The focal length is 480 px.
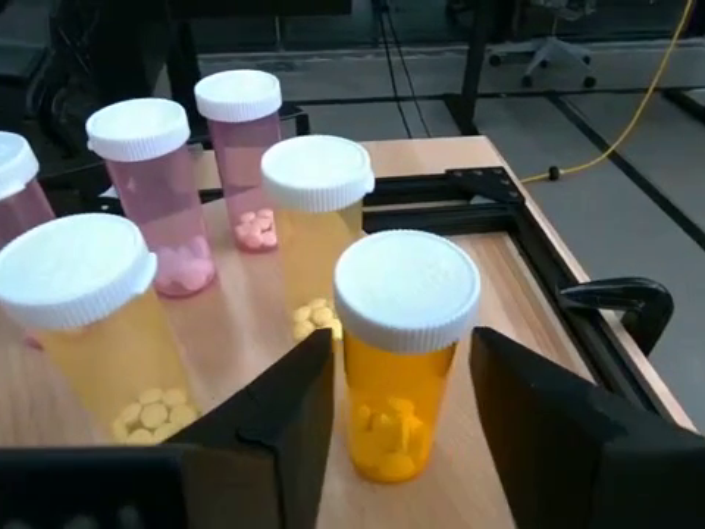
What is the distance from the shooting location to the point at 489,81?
2.844m

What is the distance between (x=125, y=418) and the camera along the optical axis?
4.55 inches

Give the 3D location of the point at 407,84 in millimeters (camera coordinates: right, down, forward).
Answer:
(328, -1072, 2821)

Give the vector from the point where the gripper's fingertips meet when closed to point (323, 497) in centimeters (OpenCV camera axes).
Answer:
(-2.0, 3.8, 0.6)

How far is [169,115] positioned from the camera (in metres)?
0.136

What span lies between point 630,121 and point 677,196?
696 millimetres

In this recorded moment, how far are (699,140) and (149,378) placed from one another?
292.7 cm

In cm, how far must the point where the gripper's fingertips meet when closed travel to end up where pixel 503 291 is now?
27.9

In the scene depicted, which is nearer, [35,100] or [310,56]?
[35,100]

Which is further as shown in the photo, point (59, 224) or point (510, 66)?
point (510, 66)

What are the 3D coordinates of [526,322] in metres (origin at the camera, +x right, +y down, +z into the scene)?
(0.127, 0.042, 0.344)

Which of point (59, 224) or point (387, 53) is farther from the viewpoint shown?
point (387, 53)

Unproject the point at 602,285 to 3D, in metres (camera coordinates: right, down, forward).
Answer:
(0.176, 0.015, 0.329)

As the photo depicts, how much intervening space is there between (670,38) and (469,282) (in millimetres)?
3986

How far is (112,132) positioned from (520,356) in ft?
0.382

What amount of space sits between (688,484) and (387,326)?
0.147 feet

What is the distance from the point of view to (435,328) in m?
0.079

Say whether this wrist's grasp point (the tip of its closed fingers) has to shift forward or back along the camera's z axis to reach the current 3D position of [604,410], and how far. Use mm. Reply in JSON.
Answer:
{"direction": "back", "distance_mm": 44}

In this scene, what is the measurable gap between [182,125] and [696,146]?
2.830 m

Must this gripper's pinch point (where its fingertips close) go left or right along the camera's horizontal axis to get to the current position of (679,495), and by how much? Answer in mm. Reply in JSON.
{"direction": "right", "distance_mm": 18}

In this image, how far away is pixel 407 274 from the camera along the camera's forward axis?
8.5cm

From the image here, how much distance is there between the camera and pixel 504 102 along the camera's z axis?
264.2cm

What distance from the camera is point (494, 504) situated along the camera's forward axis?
4.43 inches

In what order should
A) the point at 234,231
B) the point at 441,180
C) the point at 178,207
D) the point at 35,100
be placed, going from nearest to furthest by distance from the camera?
the point at 178,207
the point at 234,231
the point at 35,100
the point at 441,180

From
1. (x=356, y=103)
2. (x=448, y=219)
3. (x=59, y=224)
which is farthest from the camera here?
(x=356, y=103)

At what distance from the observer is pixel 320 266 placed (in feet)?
0.423

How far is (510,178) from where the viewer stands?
17.89 inches
